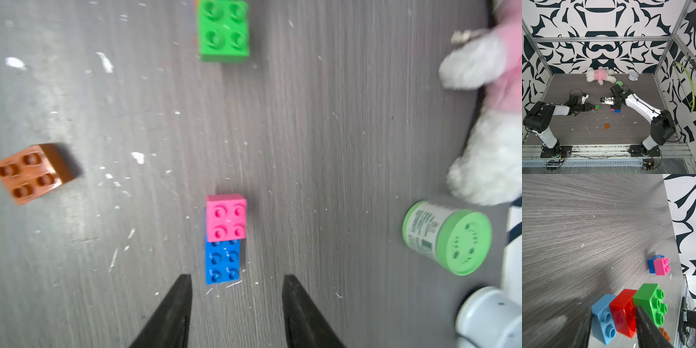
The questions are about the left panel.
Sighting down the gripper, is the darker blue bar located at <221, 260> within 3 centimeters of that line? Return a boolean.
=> false
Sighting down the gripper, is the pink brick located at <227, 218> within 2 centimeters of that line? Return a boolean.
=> false
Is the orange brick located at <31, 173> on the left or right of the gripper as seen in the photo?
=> left
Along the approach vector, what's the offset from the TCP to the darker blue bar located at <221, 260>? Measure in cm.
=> around 7.2 centimeters
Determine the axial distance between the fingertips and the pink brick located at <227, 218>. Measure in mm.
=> around 76 millimeters
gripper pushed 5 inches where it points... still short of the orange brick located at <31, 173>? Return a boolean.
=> false
